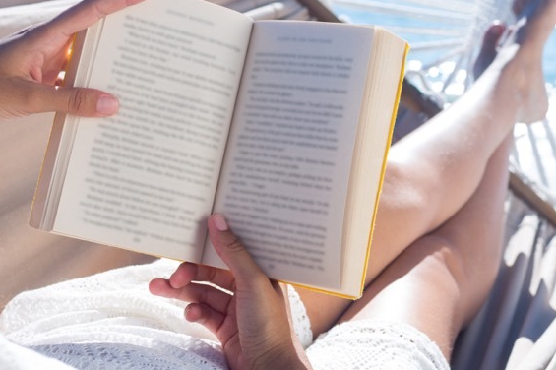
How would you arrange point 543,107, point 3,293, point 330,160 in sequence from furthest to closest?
point 543,107 > point 3,293 > point 330,160

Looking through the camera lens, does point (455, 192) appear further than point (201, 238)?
Yes

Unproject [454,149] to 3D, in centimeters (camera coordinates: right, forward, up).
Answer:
(32, 156, 7)

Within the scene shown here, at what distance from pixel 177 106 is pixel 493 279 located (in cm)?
83

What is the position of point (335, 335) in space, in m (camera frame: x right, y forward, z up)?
(0.08, 1.17, -0.20)

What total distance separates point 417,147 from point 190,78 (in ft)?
2.19

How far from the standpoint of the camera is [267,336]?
92 centimetres

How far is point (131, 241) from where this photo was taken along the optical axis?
0.92 meters

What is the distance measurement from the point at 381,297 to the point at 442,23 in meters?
1.88

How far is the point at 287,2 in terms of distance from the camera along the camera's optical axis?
7.36ft

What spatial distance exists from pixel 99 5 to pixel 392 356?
21.2 inches

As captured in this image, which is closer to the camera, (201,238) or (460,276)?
(201,238)

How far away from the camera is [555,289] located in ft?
5.12

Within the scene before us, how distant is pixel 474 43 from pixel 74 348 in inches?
71.1

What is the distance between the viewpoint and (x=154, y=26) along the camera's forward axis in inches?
36.1

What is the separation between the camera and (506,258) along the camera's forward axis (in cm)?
171

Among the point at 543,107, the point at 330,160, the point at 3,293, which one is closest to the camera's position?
the point at 330,160

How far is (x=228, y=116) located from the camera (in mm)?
937

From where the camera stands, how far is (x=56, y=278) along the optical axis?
144cm

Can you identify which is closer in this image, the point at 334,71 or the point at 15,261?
the point at 334,71

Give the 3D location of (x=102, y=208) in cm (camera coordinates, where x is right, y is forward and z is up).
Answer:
(-18, 92, -2)

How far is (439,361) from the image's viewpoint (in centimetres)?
112

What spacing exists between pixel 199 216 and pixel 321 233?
0.44ft
